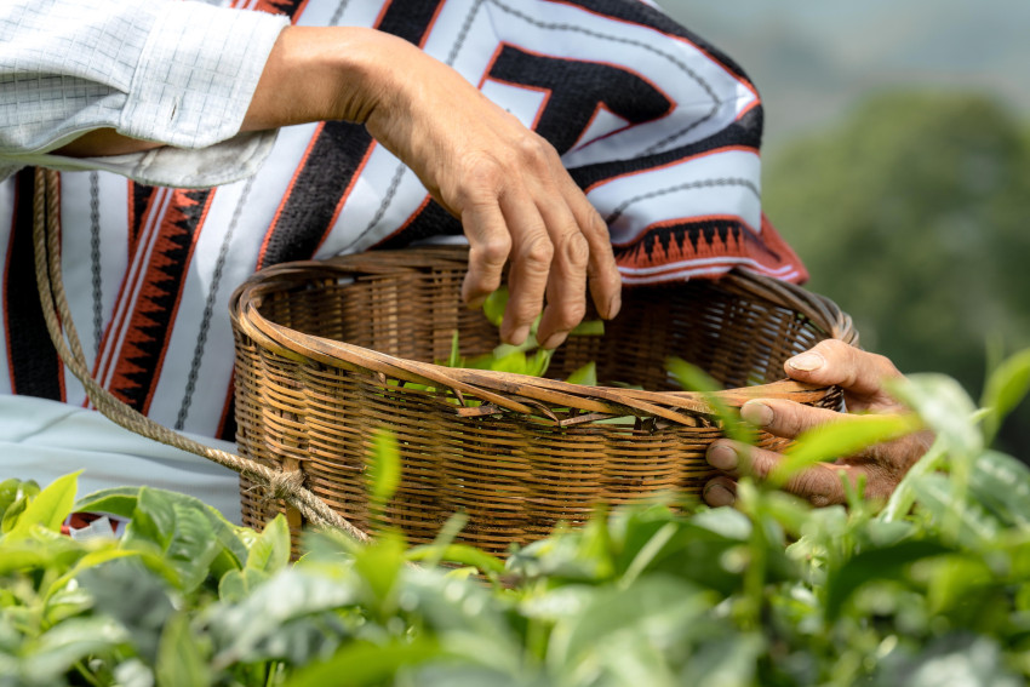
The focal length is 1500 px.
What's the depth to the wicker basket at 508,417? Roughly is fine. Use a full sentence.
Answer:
The wicker basket at 508,417 is at a depth of 64 centimeters.
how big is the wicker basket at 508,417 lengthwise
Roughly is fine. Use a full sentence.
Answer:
The actual length of the wicker basket at 508,417 is close to 27 centimeters.
